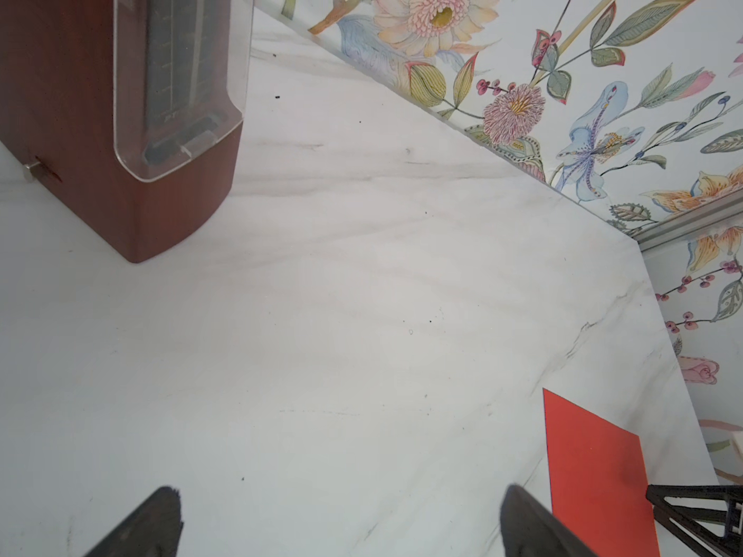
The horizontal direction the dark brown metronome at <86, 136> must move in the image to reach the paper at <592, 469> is right.
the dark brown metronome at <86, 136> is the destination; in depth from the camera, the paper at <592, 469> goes closer
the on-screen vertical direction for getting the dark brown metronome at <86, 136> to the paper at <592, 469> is down
